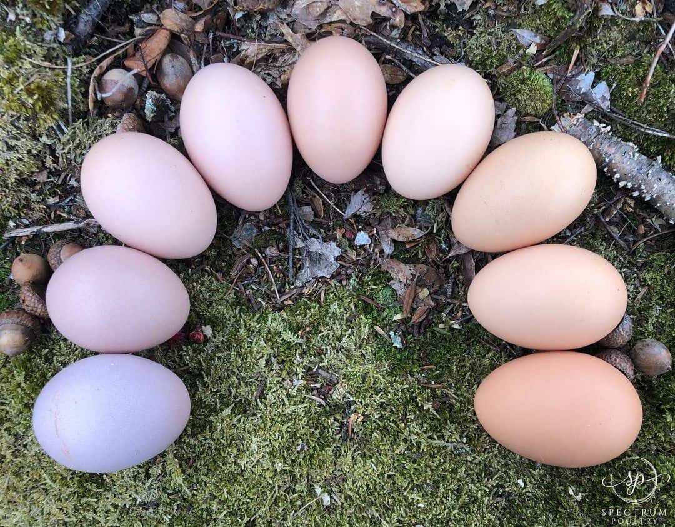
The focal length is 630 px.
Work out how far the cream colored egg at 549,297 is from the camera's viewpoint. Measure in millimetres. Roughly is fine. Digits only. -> 221
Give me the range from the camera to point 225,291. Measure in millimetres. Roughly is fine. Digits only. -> 260
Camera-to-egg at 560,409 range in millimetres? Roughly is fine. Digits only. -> 220
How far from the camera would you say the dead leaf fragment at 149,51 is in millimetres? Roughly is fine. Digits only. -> 245
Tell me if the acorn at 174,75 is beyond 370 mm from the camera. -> No.
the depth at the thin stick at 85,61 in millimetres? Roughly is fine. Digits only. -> 241
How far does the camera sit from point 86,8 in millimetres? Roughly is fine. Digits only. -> 239
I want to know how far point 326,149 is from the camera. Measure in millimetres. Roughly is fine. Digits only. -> 235
